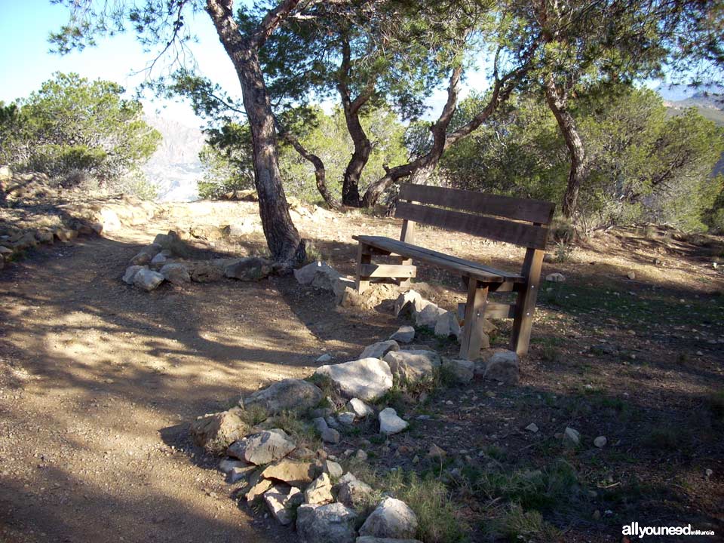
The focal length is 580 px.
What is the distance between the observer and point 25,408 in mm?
3727

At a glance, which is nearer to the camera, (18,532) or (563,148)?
(18,532)

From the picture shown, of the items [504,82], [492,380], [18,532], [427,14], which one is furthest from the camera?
[504,82]

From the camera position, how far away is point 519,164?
14.7 meters

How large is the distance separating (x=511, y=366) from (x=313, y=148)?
57.7 feet

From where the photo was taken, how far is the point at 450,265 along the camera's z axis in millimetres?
4891

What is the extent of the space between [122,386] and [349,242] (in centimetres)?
509

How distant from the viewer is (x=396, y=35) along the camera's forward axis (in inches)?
328

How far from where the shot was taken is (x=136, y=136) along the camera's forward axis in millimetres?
21188

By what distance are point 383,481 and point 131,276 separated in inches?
180

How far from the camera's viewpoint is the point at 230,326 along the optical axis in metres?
5.59

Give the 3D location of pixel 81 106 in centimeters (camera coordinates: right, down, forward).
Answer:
(-970, -570, 2000)

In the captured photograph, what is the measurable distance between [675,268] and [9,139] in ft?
63.3

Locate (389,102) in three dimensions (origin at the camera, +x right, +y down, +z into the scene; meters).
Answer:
(0.73, -4.48, 15.34)

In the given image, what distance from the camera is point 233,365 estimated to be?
4.70m

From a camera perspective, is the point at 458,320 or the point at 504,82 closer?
the point at 458,320

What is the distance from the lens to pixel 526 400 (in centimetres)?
387

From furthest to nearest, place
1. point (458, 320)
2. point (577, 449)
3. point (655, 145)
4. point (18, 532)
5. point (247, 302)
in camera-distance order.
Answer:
point (655, 145) > point (247, 302) > point (458, 320) > point (577, 449) > point (18, 532)

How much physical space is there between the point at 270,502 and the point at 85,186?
1266 cm

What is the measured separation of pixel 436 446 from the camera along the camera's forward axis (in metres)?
3.29

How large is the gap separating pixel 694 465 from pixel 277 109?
1272 centimetres

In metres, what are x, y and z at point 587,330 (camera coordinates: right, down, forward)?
(2.10, 0.55, 5.39)

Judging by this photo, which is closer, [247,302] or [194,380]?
[194,380]
